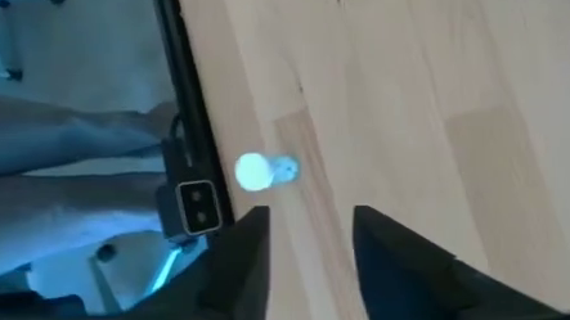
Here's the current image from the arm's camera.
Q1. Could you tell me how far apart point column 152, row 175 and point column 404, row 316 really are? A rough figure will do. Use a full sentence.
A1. The real-world distance between point column 152, row 175 and point column 404, row 316 is approximately 99 cm.

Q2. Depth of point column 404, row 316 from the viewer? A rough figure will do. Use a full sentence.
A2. From the viewpoint of this photo, point column 404, row 316 is 8 cm away.

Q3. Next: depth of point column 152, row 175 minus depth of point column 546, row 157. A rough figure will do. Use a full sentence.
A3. The extra depth of point column 152, row 175 over point column 546, row 157 is 74 cm.

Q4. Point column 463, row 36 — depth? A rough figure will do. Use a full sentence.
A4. The depth of point column 463, row 36 is 28 cm.

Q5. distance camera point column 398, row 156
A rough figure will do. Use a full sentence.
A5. From the viewpoint of this photo, point column 398, row 156 is 31 cm away.

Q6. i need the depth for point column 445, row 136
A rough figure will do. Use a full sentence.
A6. In camera coordinates, point column 445, row 136 has a depth of 29 cm.

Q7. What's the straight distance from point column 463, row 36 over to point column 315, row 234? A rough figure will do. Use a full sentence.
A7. The actual distance between point column 463, row 36 and point column 315, row 234 is close to 18 cm.

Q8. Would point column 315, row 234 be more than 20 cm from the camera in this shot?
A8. yes

